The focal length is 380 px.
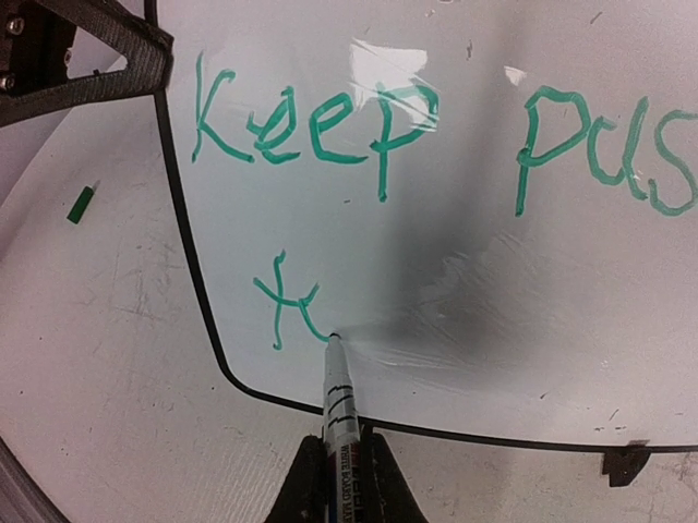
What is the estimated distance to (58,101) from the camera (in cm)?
10.1

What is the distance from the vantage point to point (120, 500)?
19.1 centimetres

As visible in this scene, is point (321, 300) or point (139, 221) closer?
point (321, 300)

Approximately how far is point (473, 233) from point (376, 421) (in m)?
0.109

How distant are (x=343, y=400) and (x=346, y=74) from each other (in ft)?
0.309

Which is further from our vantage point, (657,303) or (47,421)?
(47,421)

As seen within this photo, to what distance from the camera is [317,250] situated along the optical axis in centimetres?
13.2

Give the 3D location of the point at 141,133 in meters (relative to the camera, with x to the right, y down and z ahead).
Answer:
(-0.222, -0.141, 0.362)

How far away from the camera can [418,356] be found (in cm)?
14.4

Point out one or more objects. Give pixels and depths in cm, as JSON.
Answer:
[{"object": "whiteboard marker", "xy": [339, 396], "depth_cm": 10.7}, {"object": "short green stroke group", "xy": [286, 300], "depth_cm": 14.9}, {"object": "cap", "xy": [82, 206], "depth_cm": 32.3}]

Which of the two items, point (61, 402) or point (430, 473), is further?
point (61, 402)

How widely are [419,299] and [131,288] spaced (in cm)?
23.8

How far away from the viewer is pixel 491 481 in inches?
6.64

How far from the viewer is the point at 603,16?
68 mm

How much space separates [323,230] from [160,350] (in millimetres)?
179

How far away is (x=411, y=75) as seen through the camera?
3.70 inches

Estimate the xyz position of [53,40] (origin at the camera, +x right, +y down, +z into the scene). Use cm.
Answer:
(-11.5, -8.8, 10.2)

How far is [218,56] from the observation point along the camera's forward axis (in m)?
0.105
